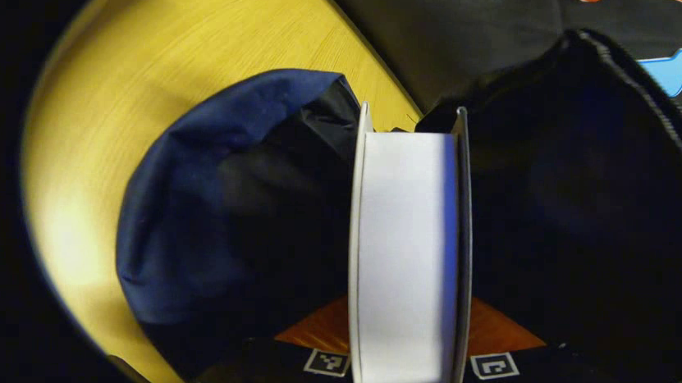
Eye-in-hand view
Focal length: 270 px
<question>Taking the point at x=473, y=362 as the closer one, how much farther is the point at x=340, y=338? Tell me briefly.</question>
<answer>I'd say 2.7 cm.</answer>
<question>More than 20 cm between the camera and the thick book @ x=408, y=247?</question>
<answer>No.</answer>
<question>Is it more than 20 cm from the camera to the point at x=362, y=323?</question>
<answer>No.</answer>
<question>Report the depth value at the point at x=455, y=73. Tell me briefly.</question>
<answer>Approximately 38.5 cm.</answer>
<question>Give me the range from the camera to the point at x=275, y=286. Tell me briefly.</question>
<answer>It's roughly 14.6 cm from the lens.</answer>
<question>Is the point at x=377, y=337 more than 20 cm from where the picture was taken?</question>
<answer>No.</answer>
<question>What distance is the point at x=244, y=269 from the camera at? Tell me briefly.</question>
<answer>It's 14.1 cm away.</answer>
